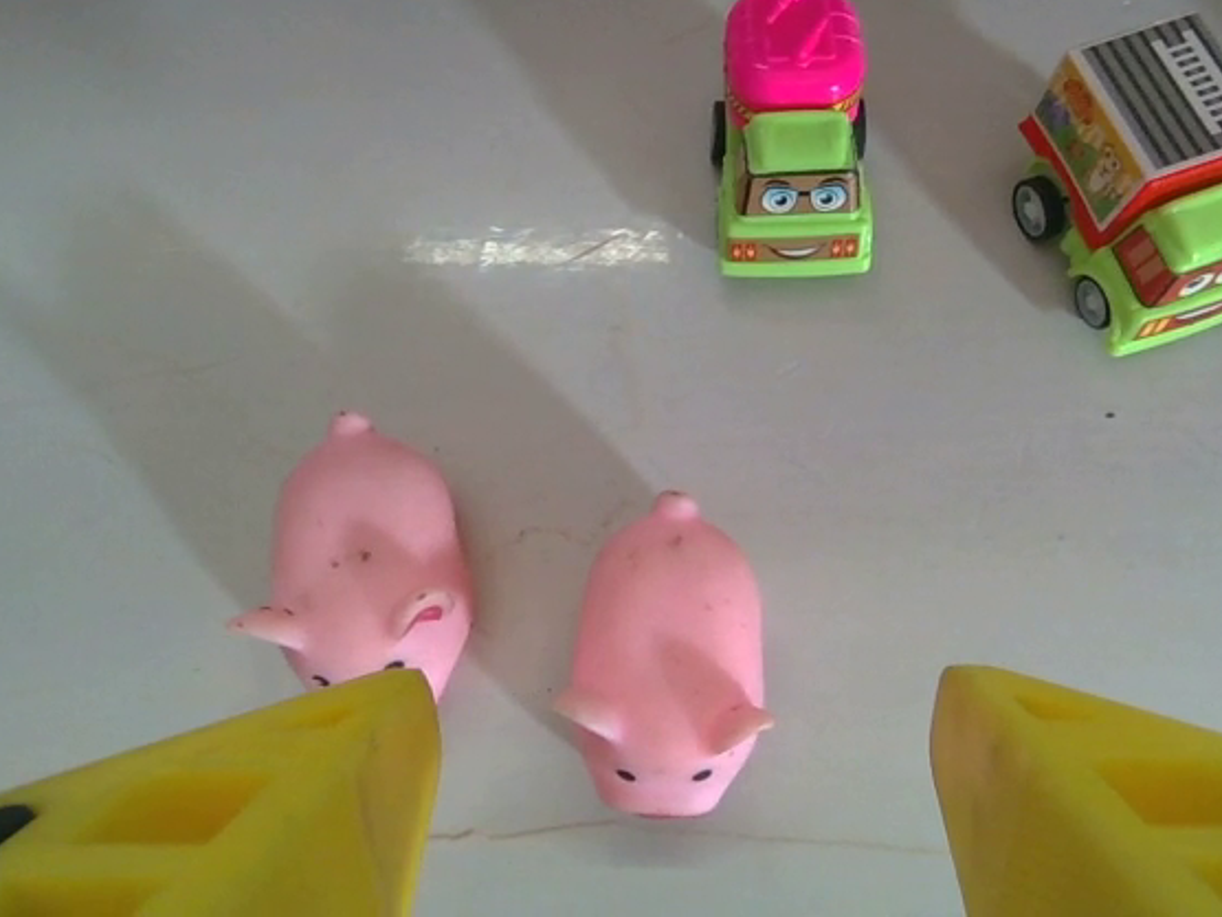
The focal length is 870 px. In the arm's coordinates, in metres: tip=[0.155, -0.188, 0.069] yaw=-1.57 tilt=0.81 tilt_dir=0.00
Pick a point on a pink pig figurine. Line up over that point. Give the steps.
Pink pig figurine: pixel (662, 698)
Where the gripper would land: (681, 711)
Error right in the picture ≈ -0.002 m
Error up in the picture ≈ 0.002 m
Picture right, in the arm's axes = (cos(yaw), sin(yaw)) = (cos(-1.57), sin(-1.57)) = (0.001, -1.000)
Picture up, in the arm's axes = (-sin(yaw), cos(yaw)) = (1.000, 0.001)
Move = error right × picture right + error up × picture up = -0.002 × (0.001, -1.000) + 0.002 × (1.000, 0.001) = (0.002, 0.002) m
Target = tip + move = (0.155, -0.188) + (0.002, 0.002) = (0.157, -0.186) m
Distance to move = √(0.002² + 0.002²) = 0.003 m
Lined up to begin with (within 0.02 m)? 0.003 < 0.02, so yes
